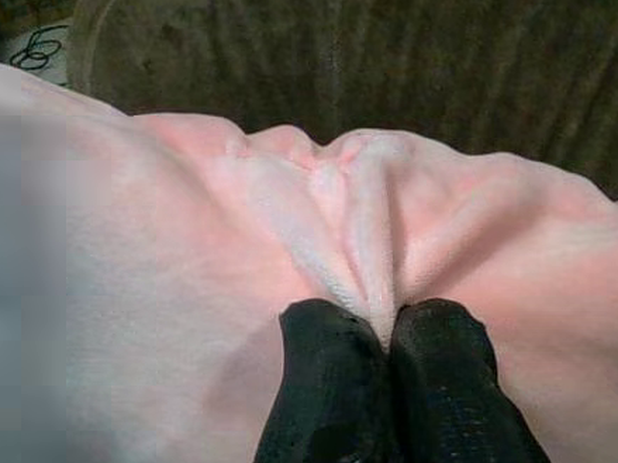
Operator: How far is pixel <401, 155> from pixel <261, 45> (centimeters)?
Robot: ~50.6 centimeters
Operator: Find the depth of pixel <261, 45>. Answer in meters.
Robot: ~0.601 meters
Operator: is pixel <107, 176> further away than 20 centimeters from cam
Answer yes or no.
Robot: no
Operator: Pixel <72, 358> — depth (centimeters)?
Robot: ~11.9 centimeters
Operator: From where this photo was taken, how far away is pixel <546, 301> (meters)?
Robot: ~0.116 meters
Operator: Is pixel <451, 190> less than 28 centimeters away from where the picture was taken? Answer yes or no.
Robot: yes
